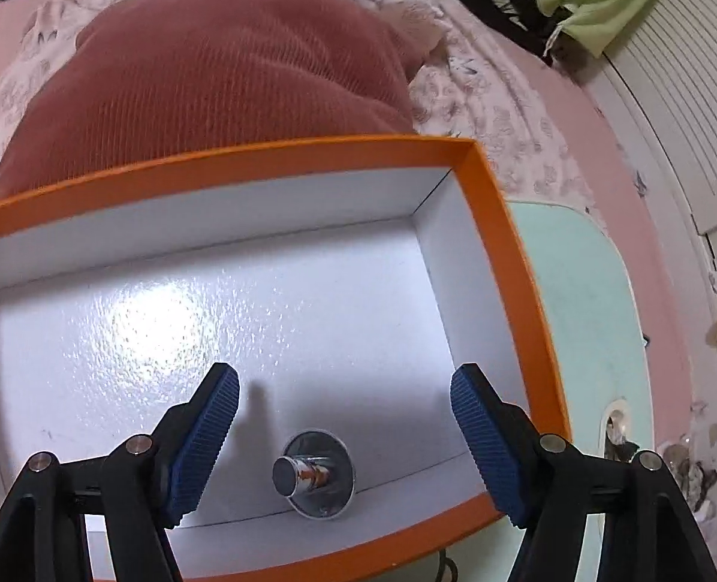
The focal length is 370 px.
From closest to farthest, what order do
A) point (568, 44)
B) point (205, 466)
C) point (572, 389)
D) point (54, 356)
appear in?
point (205, 466), point (54, 356), point (572, 389), point (568, 44)

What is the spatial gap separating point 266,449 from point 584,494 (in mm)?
113

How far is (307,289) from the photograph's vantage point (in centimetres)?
15.3

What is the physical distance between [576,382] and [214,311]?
197mm

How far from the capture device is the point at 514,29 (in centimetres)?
69.2

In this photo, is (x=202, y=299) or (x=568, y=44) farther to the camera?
(x=568, y=44)

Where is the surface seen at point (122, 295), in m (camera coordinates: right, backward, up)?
(-0.098, -0.131, -0.002)

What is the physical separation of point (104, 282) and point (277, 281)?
77mm

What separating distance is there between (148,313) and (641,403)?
0.302 m

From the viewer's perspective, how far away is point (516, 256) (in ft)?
0.384

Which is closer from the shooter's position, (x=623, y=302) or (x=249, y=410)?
(x=249, y=410)

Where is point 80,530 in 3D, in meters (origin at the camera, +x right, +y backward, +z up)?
(-0.056, -0.046, -0.049)

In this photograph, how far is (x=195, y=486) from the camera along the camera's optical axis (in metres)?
0.067

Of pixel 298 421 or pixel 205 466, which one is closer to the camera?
pixel 205 466

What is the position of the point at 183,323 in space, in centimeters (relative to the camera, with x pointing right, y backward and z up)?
(-7.0, -13.6, -1.3)

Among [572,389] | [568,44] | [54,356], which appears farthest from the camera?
[568,44]

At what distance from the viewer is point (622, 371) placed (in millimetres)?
198

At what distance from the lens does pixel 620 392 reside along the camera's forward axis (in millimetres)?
194

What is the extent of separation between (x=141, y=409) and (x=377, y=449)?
0.318 ft

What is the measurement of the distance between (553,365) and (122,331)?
0.161m

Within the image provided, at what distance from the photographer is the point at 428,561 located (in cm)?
14.3

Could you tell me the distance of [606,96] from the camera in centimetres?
68.6

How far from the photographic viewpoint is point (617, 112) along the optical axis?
67.7 cm
